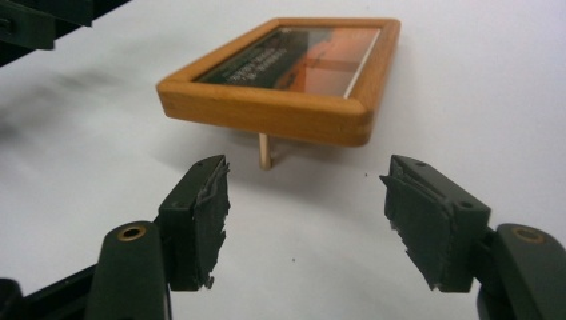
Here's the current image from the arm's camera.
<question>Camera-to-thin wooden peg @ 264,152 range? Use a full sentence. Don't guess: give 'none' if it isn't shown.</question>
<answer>From where the picture was taken, the thin wooden peg @ 264,152 is about 7.2 inches away.</answer>
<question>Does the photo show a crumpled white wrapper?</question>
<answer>no</answer>
